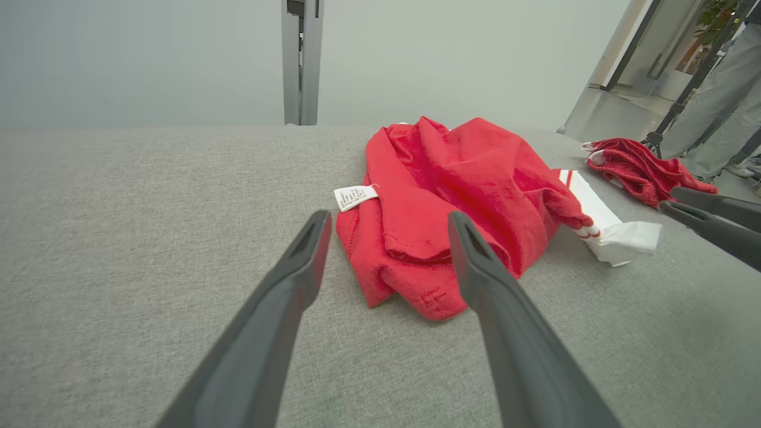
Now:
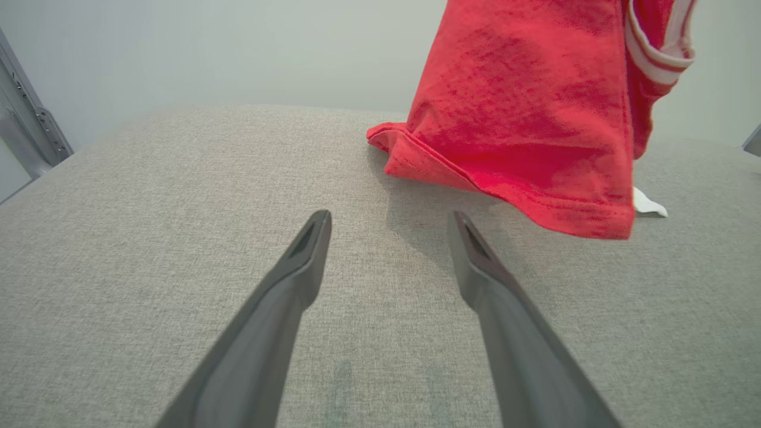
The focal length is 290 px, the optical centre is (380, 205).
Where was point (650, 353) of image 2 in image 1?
[472, 415]
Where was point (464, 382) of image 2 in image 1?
out of view
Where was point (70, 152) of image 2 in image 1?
out of view
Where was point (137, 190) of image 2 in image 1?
out of view
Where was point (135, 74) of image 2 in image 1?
out of view
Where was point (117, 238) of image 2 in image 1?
out of view
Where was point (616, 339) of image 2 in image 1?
[434, 410]
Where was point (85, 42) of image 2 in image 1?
out of view
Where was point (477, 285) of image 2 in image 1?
on the gripper
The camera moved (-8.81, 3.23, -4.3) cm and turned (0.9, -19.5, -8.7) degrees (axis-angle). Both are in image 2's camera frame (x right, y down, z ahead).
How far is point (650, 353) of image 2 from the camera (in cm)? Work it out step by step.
Same point in image 1: (472, 415)
Lens distortion: too large to triangulate
Estimated depth ≈ 17.0 cm
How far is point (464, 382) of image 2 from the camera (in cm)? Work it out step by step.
Same point in image 1: out of view, so can't triangulate
Estimated depth ≈ 15.4 cm
